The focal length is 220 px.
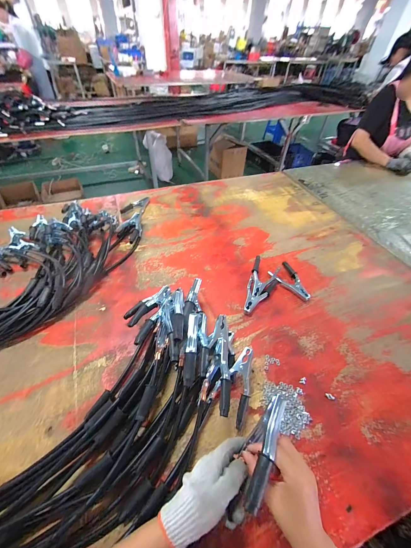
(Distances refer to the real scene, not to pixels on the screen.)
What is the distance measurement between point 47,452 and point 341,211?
126.1 cm

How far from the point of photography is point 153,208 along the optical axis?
96.2cm

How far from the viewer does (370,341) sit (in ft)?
1.81

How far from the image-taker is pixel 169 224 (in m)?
0.89

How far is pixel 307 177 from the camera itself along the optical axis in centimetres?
123.8

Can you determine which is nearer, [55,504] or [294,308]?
[55,504]

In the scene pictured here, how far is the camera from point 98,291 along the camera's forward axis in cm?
63.4

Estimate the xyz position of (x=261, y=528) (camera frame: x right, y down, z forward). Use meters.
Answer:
(0.087, 0.396, 0.319)

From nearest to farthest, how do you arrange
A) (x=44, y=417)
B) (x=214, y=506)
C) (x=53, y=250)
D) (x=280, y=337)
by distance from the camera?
1. (x=214, y=506)
2. (x=44, y=417)
3. (x=280, y=337)
4. (x=53, y=250)

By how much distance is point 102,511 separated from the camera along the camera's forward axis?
12.57 inches

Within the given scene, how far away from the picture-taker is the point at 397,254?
2.666ft

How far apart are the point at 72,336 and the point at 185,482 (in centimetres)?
41.8

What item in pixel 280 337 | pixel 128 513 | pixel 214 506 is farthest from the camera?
pixel 280 337

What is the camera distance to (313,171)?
127.3cm

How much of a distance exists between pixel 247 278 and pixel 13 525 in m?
0.68

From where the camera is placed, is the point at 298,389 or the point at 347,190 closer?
the point at 298,389

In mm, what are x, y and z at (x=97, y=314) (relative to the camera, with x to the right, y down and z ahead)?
(-298, 112, 588)

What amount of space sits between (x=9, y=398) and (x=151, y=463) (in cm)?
33.4

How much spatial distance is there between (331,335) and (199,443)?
406 mm

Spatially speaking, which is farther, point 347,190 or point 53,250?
point 347,190

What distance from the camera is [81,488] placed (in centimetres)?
33.6

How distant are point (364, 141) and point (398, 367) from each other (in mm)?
1484

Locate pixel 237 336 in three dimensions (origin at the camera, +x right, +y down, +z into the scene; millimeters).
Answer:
(82, 162, 551)
